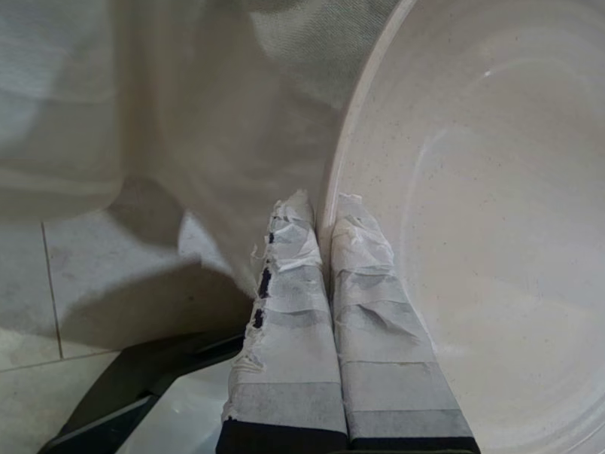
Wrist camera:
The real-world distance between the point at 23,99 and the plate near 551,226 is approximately 55 cm.
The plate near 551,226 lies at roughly 19 cm from the camera.
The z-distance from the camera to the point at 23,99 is 53 cm.
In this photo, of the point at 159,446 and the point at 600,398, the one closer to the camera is the point at 600,398.
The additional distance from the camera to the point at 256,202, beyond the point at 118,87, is 9 cm.
